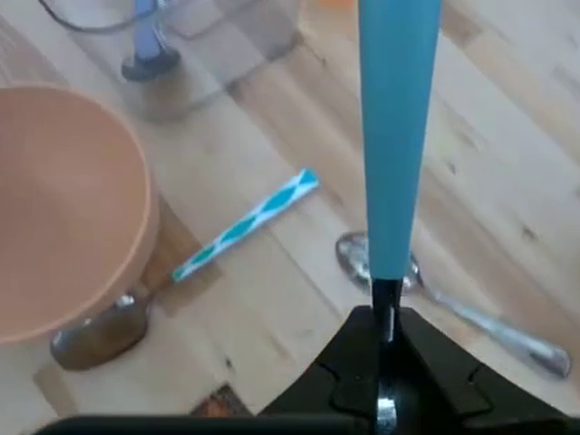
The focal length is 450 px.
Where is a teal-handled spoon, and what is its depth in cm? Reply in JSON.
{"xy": [88, 343], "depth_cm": 27.1}
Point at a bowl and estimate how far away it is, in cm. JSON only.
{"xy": [30, 198], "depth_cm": 29.5}
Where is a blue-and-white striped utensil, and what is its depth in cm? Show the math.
Pixel: (302, 184)
Edges: (171, 275), (316, 174)
Size in pixels = √((316 − 171)² + (275 − 174)²) = 177 px
Real size ≈ 12.2 cm
Distance from the camera = focal length × real size ÷ size in pixels = 450 × 12.2 ÷ 177 = 31.0 cm
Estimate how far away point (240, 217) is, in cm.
31.9
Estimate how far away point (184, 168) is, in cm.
32.7
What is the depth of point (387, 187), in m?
0.08
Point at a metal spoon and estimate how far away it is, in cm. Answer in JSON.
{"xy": [536, 350], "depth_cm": 30.5}
